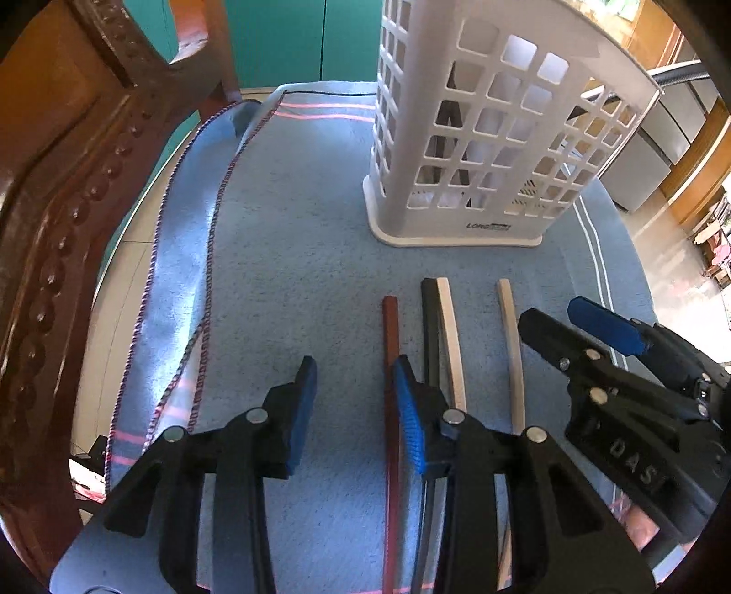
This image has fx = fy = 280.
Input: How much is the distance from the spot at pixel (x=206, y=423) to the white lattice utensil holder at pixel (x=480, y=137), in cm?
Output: Approximately 17.4 centimeters.
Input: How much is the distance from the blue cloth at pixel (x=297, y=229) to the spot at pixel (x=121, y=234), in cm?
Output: Approximately 82.3 centimeters.
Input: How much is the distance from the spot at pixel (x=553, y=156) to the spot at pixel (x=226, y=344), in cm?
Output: Approximately 18.6 centimeters.
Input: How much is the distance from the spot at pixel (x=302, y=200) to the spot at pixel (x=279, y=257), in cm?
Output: Approximately 4.3 centimeters.
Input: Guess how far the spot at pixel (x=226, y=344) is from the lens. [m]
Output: I'd say 0.123 meters.
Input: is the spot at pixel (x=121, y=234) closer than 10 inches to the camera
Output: no
